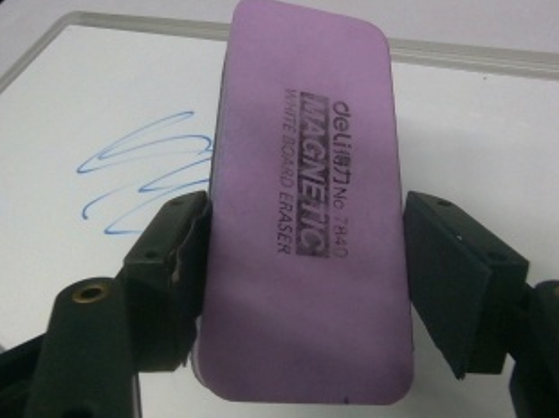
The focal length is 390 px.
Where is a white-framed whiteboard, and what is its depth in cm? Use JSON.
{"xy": [80, 145], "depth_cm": 26.8}
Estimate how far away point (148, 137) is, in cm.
25.2
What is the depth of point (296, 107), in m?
0.100
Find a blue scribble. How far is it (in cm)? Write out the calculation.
Position in the image: (154, 145)
Opposite edges: (82, 217), (205, 135)
Size in pixels = √((205 - 82)² + (217 - 135)²) = 148 px
Physical size ≈ 8.8 cm
Distance = focal length · physical size / size in pixels = 390 · 8.8 / 148 = 23.2 cm
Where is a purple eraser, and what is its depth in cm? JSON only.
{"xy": [305, 341], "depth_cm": 8.3}
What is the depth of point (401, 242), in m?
0.093
